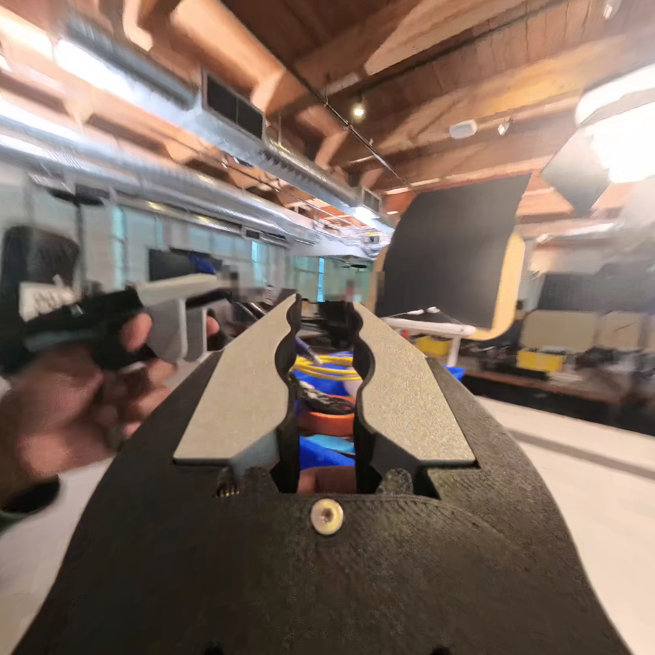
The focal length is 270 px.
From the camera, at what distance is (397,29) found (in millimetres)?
2164

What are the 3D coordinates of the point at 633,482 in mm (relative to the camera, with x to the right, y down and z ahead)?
(384, 195, 345)

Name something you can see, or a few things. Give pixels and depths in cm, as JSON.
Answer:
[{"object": "stand", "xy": [447, 329], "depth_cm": 59.1}, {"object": "grey table", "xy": [567, 496], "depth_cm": 31.2}]

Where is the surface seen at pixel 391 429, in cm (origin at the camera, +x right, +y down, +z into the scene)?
(1.6, 2.6, 7.0)

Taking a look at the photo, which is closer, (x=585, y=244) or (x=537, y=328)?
(x=537, y=328)

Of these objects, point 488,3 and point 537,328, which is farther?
point 488,3

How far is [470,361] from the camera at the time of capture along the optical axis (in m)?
1.85

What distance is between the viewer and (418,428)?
0.233 ft

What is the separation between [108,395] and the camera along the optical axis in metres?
0.21

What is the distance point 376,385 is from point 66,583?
7.3cm

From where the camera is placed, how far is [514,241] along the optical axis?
56.1 centimetres

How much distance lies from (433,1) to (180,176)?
3996 mm

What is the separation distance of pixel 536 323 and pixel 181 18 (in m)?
3.80

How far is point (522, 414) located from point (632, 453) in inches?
5.91

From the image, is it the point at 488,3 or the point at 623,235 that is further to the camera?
the point at 488,3

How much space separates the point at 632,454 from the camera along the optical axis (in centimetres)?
41.4

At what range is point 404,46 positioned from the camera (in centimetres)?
215.5

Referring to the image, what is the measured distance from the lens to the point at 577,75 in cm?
245.9
